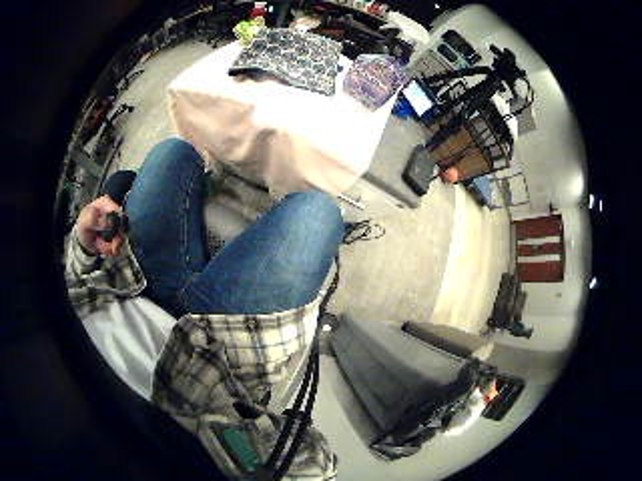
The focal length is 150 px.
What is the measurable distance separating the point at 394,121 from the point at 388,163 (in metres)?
0.169

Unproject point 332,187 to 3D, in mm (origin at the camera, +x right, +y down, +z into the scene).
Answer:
(15, -105, 352)

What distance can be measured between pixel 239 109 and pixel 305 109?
5.55 inches

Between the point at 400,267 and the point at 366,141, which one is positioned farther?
the point at 400,267

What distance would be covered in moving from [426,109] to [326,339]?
1.105 metres

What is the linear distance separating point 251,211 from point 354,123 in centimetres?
59.6

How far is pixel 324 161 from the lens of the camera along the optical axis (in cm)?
28.7

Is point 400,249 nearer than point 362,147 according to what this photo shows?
No

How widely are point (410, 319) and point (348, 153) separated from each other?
1.120 m

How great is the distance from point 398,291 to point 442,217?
0.681 metres

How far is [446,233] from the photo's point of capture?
0.994 m

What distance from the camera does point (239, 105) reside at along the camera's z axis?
8.65 inches

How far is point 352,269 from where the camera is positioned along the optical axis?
33.22 inches

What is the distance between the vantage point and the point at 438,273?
0.949 metres

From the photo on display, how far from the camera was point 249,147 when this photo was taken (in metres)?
0.321

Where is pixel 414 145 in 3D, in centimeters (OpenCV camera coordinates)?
(24.7, -24.2, 34.7)

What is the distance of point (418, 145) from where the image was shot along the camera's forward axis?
334 mm

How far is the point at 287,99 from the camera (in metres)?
0.250

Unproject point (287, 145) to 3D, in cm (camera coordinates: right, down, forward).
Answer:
(-7.8, -17.7, 27.9)

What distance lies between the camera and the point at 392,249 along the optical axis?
0.898 meters
